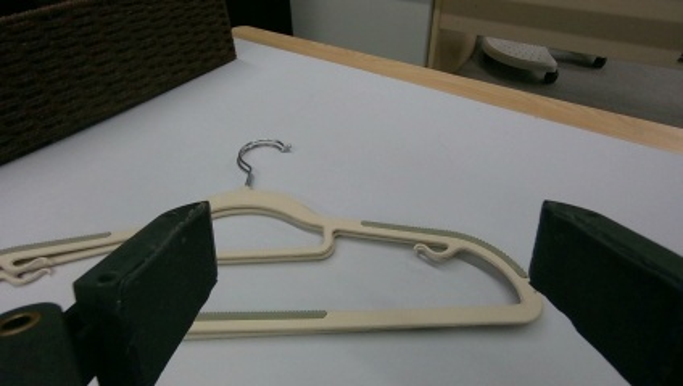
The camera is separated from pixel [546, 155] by 13 inches.
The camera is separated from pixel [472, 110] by 16 inches.
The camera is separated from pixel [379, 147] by 14 inches.
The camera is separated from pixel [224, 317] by 9 inches.
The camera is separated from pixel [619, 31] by 43 inches.
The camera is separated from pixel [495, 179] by 12 inches.
